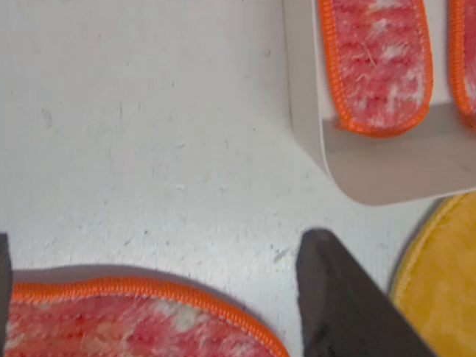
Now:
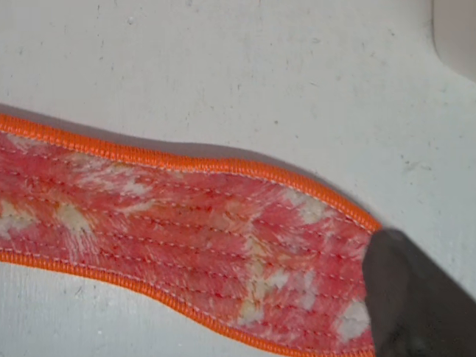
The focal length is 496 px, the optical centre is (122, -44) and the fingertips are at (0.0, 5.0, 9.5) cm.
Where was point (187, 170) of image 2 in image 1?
[54, 300]
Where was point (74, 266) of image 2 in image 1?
out of view
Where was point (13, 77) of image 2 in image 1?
out of view
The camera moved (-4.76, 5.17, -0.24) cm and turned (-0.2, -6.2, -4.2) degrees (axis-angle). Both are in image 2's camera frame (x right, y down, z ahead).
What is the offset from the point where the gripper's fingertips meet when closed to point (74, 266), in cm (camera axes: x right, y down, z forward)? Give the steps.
Match in image 1: out of view, so can't triangulate
Depth by eye ~ 23.5 cm
Right of the camera ~ -2.4 cm
Down from the camera ~ 13.8 cm
From the fingertips = (right, down, depth) - fingertips = (-2.4, 13.8, 23.5) - (0.0, 5.0, 9.5) = (-2.4, 8.8, 14.0) cm
If I closed now, would that point be between the fingertips? no
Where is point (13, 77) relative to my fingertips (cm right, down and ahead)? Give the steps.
Match in image 1: out of view, so can't triangulate
Depth by eye ~ 23.7 cm
Right of the camera ~ -5.3 cm
Down from the camera ~ 5.4 cm
From the fingertips = (right, down, depth) - fingertips = (-5.3, 5.4, 23.7) - (0.0, 5.0, 9.5) = (-5.3, 0.4, 14.2) cm
If I closed now, would that point be between the fingertips? no
